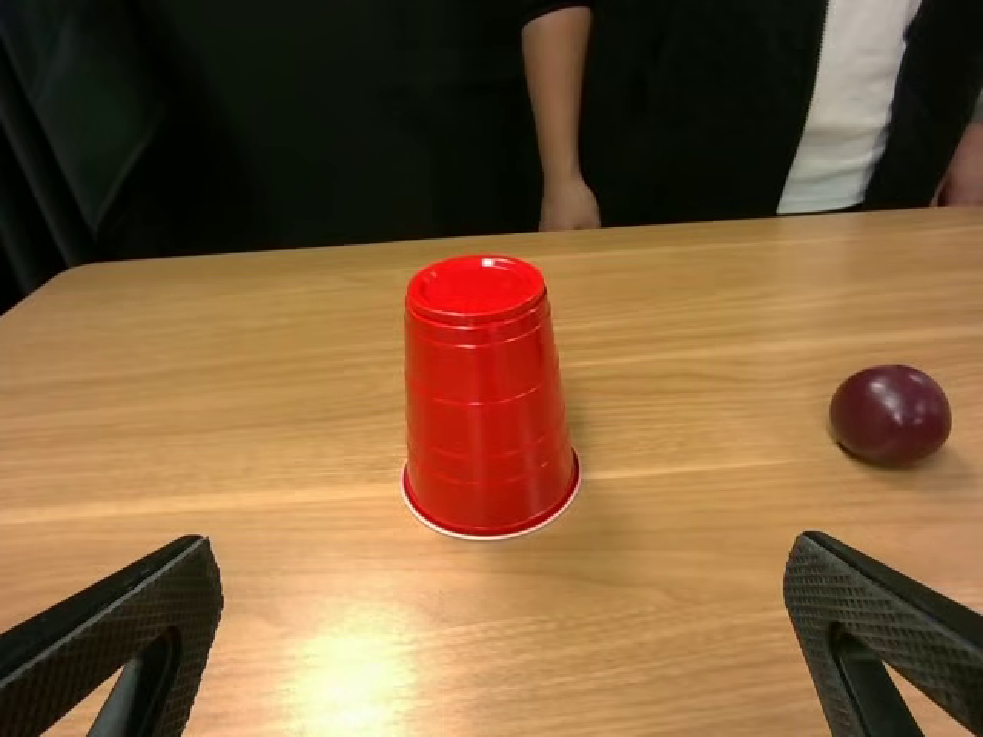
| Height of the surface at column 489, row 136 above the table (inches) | 3 |
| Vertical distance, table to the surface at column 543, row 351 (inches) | 3 |
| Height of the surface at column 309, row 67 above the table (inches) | 6 |
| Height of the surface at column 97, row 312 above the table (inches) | 0 |
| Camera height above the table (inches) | 9 |
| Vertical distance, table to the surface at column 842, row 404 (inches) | 1 |
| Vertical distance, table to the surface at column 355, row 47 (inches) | 7 |
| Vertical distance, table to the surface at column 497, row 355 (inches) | 4 |
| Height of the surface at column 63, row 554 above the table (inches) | 0 |
